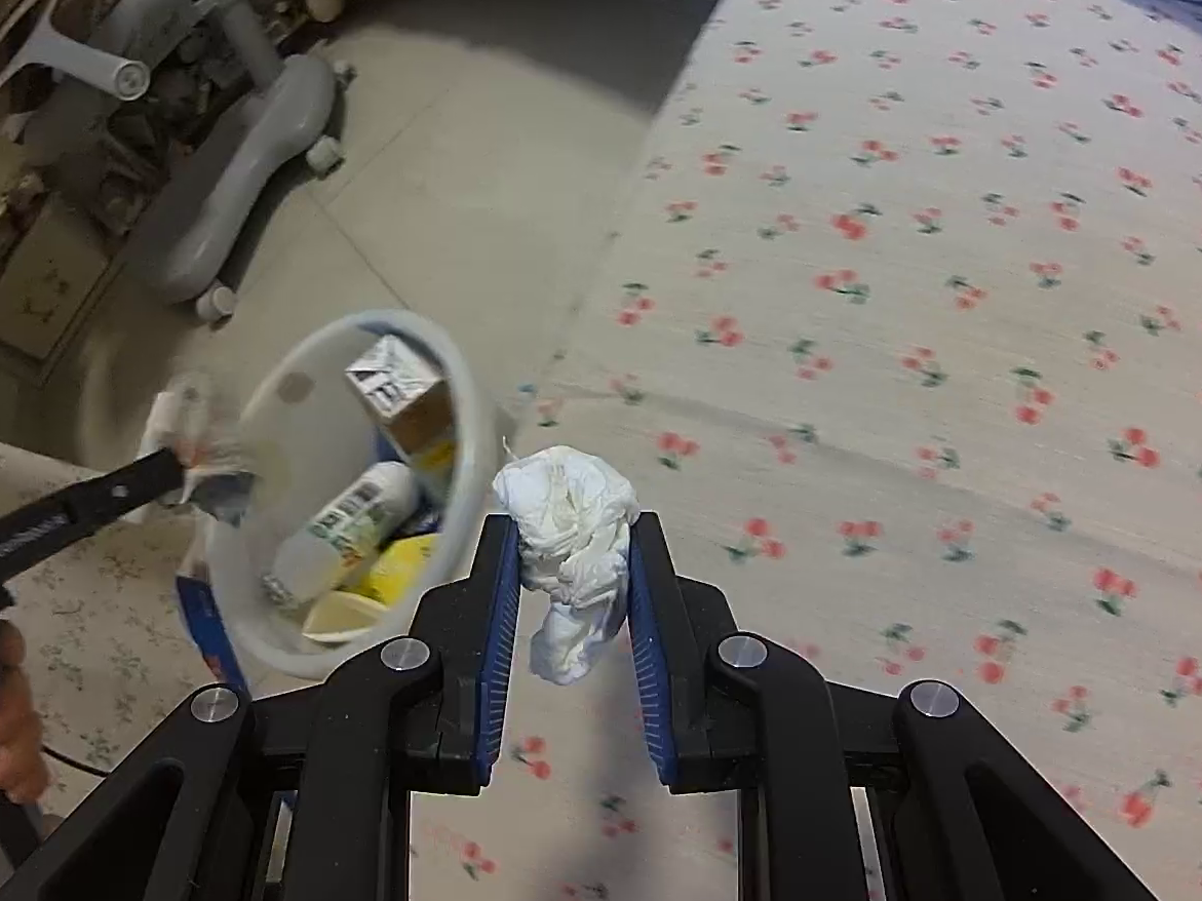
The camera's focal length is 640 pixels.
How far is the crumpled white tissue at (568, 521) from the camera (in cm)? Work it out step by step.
True size ≈ 4.2 cm
Endpoints: (549, 447), (603, 652)
Size in pixels = √((603 - 549)² + (652 - 447)²) = 212 px
Distance = focal length × true size / size in pixels = 640 × 4.2 / 212 = 12.7 cm
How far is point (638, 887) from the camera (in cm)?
14.1
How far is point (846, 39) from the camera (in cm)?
25.6
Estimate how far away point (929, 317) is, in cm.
18.4
